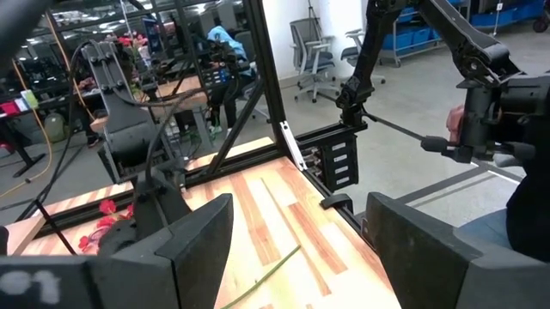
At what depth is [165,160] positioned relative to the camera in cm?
38.1

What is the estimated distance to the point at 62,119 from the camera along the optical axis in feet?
12.244

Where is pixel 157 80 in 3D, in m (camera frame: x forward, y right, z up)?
(2.517, -1.082, 0.699)

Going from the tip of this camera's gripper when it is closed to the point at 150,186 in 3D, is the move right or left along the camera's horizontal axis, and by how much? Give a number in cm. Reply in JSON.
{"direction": "left", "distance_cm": 15.7}

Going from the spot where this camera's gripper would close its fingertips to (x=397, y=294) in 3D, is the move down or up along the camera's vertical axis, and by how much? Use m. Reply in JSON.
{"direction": "down", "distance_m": 0.024}

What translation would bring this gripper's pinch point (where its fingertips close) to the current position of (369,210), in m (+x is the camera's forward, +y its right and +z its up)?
(-0.005, 0.024, -0.001)

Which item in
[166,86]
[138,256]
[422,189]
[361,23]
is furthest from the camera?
[361,23]

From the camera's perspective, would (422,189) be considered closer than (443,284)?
No

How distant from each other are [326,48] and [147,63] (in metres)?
2.614

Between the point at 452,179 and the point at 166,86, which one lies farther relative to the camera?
the point at 166,86

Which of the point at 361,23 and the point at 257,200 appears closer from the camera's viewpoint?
the point at 257,200

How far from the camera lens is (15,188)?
10.287ft

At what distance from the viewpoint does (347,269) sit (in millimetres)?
442

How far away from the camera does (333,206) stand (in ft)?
1.914

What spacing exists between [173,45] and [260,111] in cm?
128.8

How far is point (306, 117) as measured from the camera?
3439 mm

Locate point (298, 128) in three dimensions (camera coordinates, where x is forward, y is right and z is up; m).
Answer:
(3.182, 0.249, 0.328)

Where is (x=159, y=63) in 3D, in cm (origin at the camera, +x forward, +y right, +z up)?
(269.8, -114.4, 90.9)

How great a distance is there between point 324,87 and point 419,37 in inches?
87.15

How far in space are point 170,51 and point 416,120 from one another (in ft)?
9.254

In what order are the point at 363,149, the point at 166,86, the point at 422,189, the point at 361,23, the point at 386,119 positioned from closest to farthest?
the point at 422,189
the point at 166,86
the point at 363,149
the point at 386,119
the point at 361,23

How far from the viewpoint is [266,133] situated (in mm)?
3143

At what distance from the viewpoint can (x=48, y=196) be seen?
9.391 feet

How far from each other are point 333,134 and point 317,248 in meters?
0.443

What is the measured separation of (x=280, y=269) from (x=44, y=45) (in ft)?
15.173

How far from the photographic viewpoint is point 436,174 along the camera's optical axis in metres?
2.012

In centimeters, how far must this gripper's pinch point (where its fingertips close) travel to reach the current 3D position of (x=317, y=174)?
79.4
